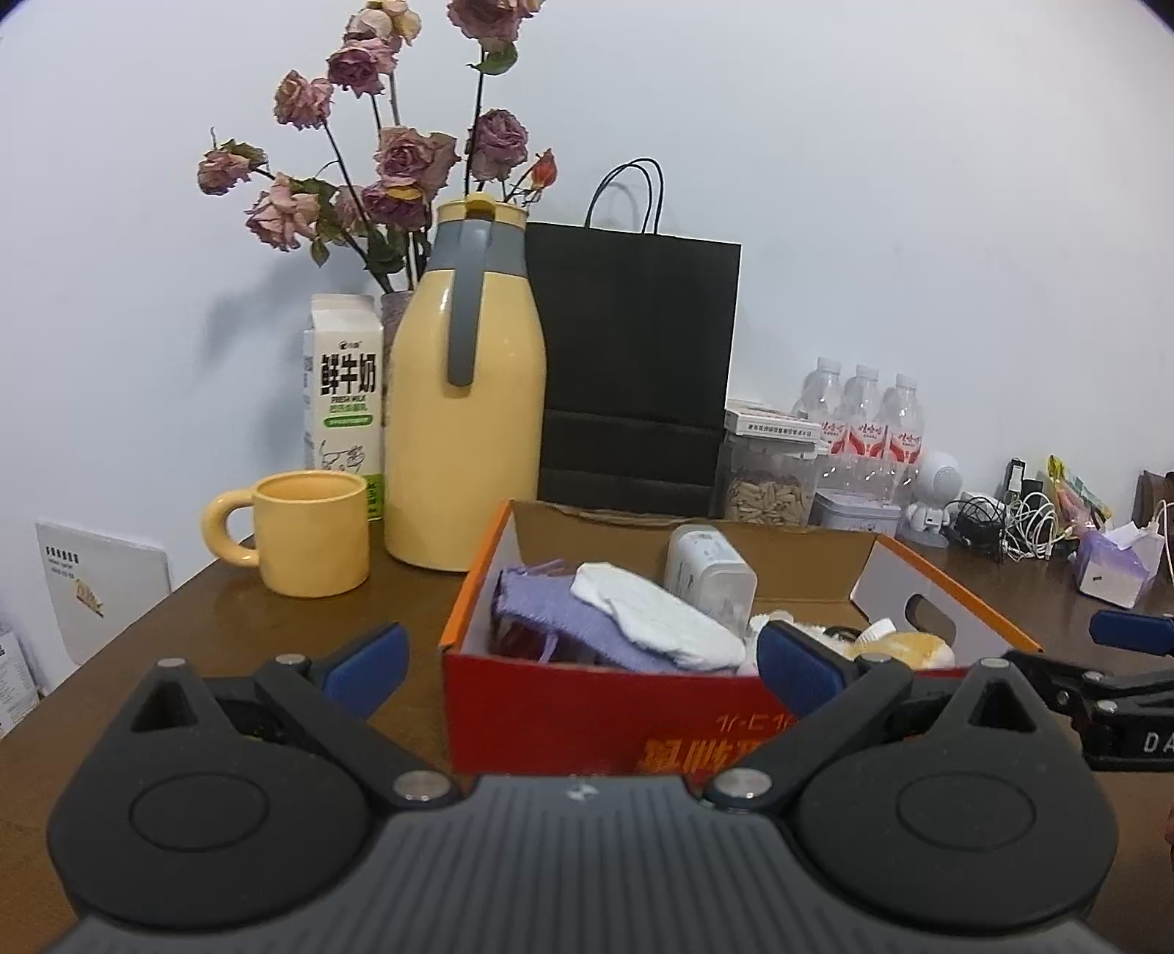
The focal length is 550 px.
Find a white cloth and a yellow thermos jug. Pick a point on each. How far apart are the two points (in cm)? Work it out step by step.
White cloth: pixel (658, 621), depth ≈ 28.3 cm
Yellow thermos jug: pixel (467, 392), depth ≈ 41.0 cm
Difference in the image plane ≈ 19.4 cm
Depth difference = 41.0 - 28.3 = 12.7 cm
Total distance = √(difference in the image plane² + depth difference²) = √(19.4² + 12.7²) = 23.2 cm
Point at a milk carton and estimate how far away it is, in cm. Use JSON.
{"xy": [344, 339], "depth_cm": 48.1}
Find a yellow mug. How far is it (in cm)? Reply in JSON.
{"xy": [307, 514], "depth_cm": 35.5}
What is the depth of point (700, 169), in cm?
60.1
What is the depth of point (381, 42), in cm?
34.3
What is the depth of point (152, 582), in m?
0.717
